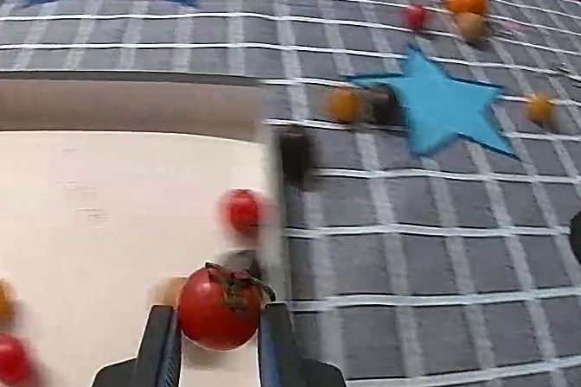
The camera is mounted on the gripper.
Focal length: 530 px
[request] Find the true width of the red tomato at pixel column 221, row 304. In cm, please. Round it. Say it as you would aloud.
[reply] Two centimetres.
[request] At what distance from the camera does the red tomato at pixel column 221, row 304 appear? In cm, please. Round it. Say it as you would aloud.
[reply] Eleven centimetres.
